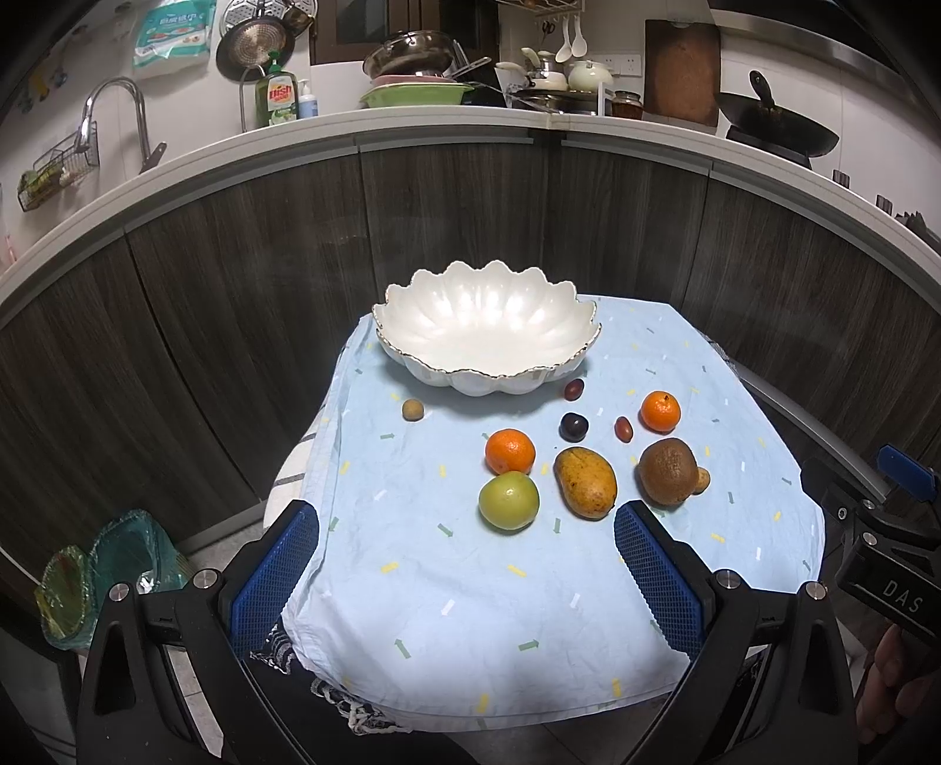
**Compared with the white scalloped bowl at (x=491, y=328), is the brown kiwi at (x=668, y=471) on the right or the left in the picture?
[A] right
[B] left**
[A] right

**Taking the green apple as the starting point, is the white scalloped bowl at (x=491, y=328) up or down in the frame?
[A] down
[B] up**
[B] up

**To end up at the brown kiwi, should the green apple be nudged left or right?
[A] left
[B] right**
[B] right

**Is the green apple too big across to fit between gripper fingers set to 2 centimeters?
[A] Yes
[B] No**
[A] Yes

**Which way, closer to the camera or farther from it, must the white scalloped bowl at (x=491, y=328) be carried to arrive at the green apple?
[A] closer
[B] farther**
[A] closer

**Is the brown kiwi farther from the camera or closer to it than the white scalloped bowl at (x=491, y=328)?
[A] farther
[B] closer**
[B] closer

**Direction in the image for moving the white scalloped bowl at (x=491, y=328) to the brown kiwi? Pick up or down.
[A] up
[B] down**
[B] down

